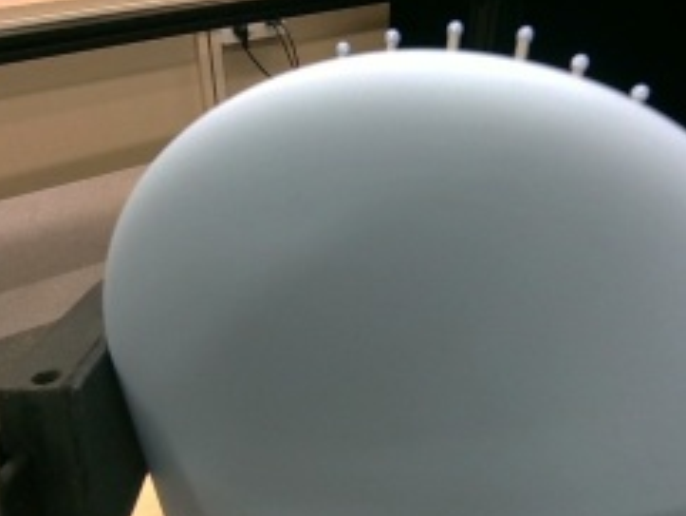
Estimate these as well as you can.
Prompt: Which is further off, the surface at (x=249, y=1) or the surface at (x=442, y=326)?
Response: surface at (x=249, y=1)

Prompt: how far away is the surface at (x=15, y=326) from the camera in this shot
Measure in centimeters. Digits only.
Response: 153.3

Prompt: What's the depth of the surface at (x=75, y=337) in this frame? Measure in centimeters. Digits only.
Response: 8.0

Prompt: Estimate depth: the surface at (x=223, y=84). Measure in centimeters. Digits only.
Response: 154.6

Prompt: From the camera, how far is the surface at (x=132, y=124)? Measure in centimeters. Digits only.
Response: 151.1

